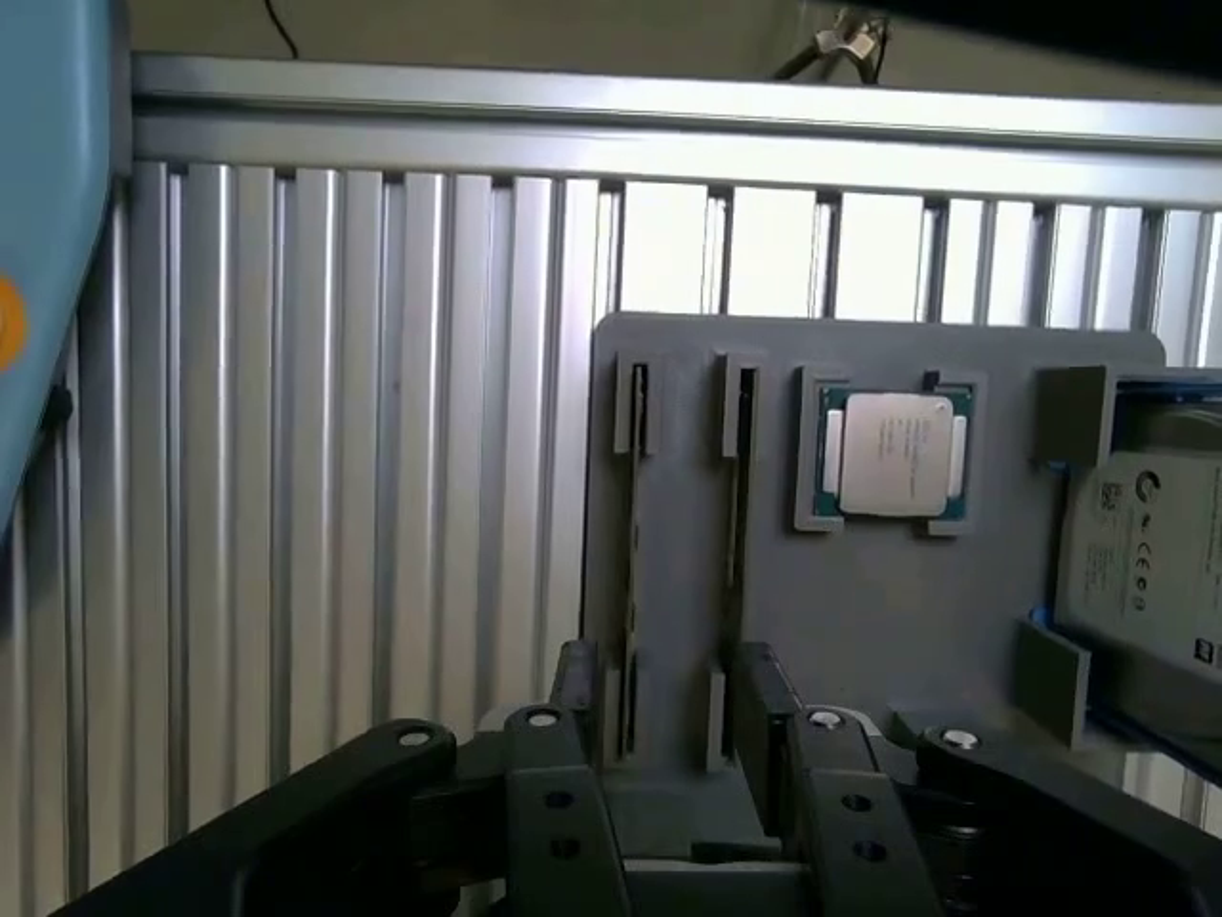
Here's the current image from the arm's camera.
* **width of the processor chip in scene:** 39 mm
